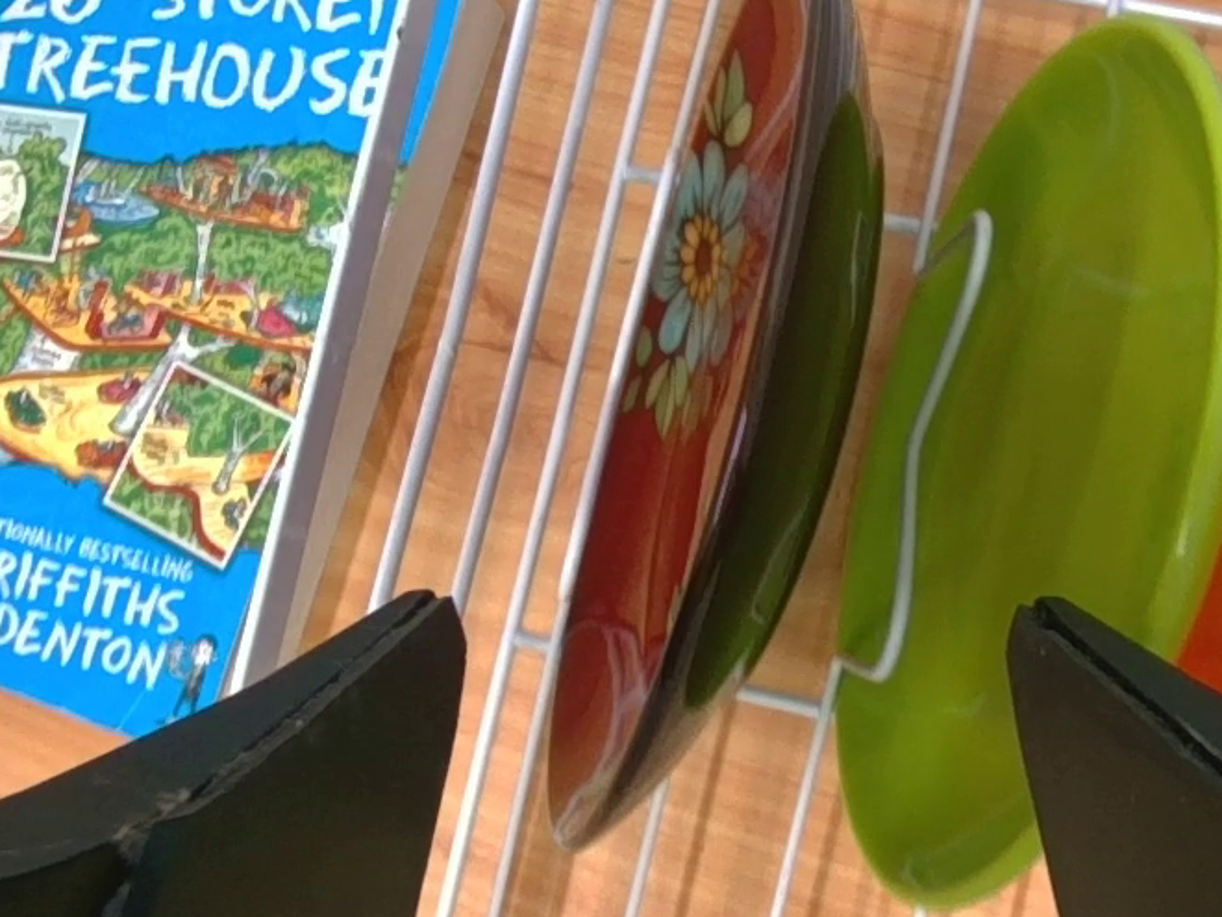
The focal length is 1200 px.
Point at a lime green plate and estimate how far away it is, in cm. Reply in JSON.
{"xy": [1087, 434], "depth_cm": 17.5}
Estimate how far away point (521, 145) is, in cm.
30.8
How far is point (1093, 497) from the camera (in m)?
0.169
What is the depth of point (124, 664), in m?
0.274
